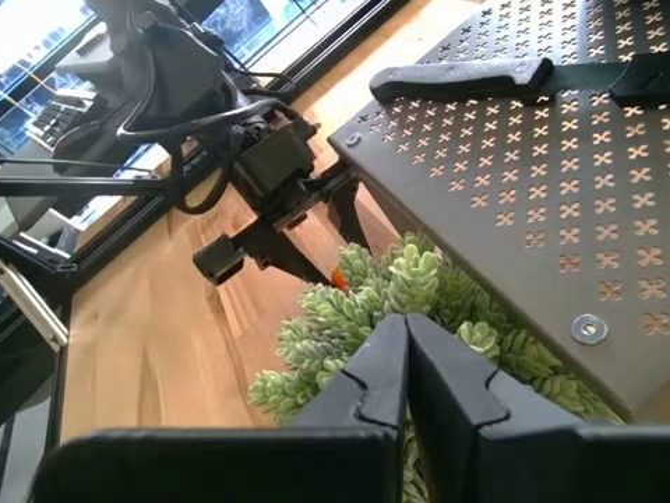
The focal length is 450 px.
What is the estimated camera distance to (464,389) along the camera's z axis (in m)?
0.067

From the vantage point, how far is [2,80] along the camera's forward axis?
306.7 cm

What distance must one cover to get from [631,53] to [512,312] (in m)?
0.124

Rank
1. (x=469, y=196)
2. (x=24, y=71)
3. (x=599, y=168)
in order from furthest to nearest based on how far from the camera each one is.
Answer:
1. (x=24, y=71)
2. (x=469, y=196)
3. (x=599, y=168)

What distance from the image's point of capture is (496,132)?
0.197m

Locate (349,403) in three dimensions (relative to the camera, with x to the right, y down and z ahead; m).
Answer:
(0.002, 0.021, 0.064)

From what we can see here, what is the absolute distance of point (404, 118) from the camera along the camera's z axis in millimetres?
243

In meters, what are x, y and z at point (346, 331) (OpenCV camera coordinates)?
(0.005, 0.031, 0.176)

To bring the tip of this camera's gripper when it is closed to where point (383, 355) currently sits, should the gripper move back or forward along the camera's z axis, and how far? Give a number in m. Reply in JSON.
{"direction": "back", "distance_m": 0.029}

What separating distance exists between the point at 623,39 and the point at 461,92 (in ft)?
0.237

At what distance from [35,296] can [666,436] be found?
2.443 ft

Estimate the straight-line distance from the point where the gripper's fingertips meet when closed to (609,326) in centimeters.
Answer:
6.2

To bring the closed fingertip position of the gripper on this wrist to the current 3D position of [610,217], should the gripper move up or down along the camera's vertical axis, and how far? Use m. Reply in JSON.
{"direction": "up", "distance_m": 0.030}

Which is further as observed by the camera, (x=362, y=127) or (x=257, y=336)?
(x=257, y=336)

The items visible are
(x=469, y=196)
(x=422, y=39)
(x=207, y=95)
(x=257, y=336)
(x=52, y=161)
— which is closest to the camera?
(x=469, y=196)

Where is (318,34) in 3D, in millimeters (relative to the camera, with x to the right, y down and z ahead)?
(-25, -358, 748)

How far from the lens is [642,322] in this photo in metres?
0.119

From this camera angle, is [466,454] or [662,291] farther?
[662,291]

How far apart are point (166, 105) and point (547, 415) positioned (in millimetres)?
316

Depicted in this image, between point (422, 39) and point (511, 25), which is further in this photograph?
point (422, 39)

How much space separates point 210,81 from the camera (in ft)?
1.040

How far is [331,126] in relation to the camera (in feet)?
1.873

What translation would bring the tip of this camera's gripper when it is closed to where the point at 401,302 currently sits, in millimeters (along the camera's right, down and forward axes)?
(7, 1, 62)

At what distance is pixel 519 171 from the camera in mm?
176

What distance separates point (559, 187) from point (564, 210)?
0.037 ft

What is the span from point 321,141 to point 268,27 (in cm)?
309.6

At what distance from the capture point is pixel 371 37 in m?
0.662
